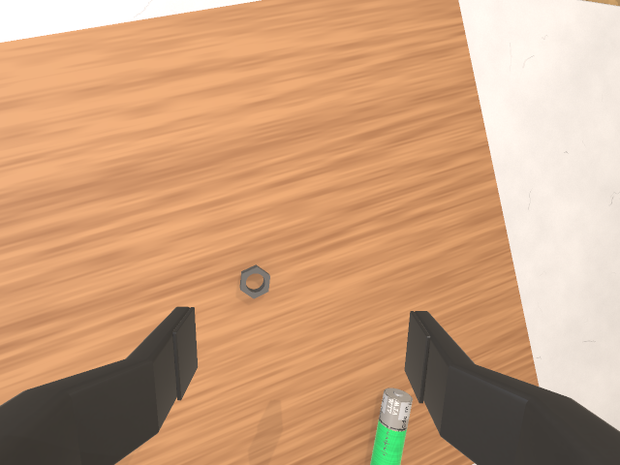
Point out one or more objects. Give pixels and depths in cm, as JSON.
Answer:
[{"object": "nut", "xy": [260, 290], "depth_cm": 20.1}, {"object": "battery", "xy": [391, 427], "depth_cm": 21.6}]

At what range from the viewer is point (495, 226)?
24.5 centimetres

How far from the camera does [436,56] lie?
22.6 cm

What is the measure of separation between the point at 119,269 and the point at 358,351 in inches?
5.94

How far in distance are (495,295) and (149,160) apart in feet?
0.797

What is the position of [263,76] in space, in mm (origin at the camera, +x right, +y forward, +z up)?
(-27, 200, 90)

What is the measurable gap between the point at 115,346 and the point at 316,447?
0.137 m

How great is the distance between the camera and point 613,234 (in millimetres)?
276

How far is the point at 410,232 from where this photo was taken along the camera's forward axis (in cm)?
22.9

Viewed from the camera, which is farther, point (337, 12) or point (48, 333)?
point (337, 12)

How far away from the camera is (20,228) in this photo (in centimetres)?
17.6

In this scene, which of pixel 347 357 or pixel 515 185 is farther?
pixel 515 185

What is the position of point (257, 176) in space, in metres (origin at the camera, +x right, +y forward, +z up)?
(-0.031, 0.203, 0.032)

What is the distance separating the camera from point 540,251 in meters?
0.259

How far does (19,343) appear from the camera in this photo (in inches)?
7.05

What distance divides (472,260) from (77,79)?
0.259m

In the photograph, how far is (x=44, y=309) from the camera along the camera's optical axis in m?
0.181

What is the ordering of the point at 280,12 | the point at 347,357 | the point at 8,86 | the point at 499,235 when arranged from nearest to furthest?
the point at 8,86
the point at 280,12
the point at 347,357
the point at 499,235
